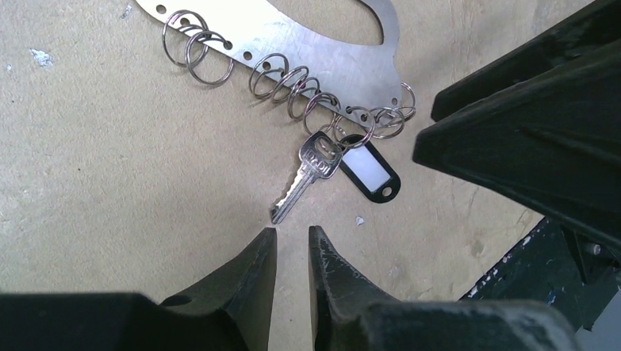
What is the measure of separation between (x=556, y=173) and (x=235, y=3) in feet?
0.48

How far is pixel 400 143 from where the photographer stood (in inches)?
8.23

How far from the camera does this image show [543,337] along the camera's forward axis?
1.24 inches

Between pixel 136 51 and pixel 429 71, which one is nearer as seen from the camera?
pixel 136 51

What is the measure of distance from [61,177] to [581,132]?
0.18 meters

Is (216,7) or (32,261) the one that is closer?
(32,261)

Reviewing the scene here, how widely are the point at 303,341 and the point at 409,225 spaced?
9.4 centimetres

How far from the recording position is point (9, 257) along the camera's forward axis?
0.13 metres

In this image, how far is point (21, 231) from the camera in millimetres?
129

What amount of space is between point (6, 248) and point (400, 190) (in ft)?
0.62

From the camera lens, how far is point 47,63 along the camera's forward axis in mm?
129

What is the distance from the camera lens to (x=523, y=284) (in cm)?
26.9

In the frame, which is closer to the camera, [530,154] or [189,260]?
[530,154]

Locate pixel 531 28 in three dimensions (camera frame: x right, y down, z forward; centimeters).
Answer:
(17.2, -11.4, 26.1)

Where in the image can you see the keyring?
(285, 72)

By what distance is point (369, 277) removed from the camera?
0.672 ft

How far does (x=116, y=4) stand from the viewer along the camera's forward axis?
0.453ft

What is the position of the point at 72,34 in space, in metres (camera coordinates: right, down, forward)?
(-0.093, -0.055, 0.132)
